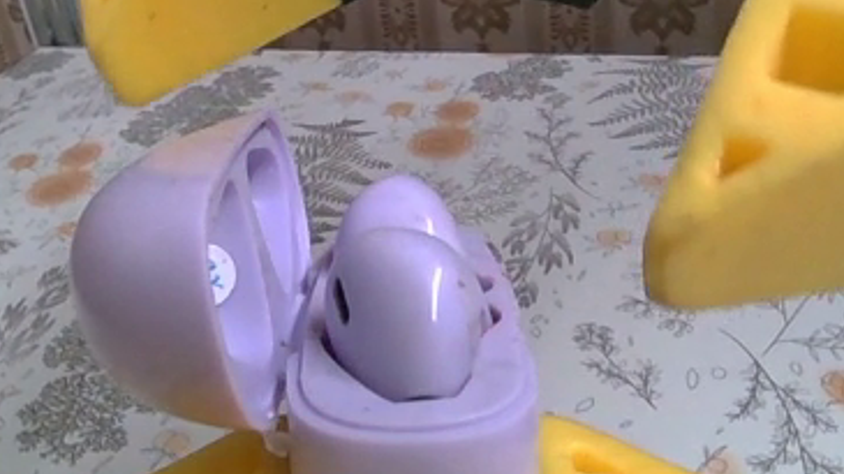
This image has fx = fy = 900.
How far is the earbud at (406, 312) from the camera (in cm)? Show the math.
True span ≈ 1.3 cm
Edge pixels: (406, 227), (406, 398)
Apparent span = 398 - 227 = 171 px
Depth = focal length * true span / apparent span = 900 * 1.3 / 171 = 6.8 cm
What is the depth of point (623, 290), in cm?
41.4
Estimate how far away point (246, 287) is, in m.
0.078
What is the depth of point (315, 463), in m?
0.066
